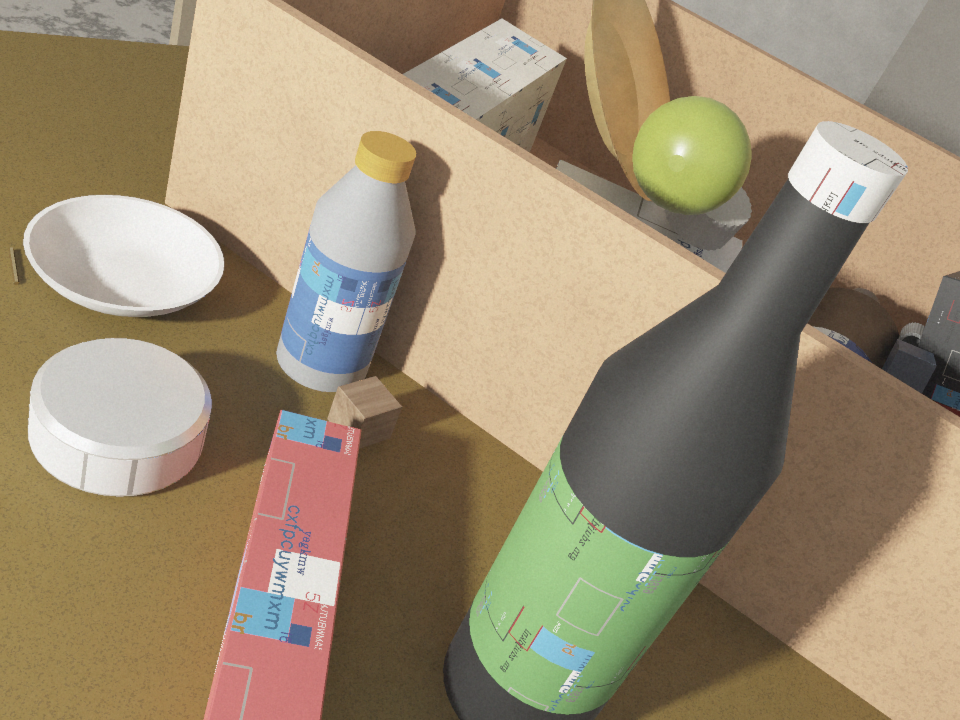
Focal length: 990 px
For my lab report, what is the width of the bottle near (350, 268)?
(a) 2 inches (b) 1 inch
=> a
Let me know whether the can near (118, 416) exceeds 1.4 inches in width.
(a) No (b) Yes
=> b
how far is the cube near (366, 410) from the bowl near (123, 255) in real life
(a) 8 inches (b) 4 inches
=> a
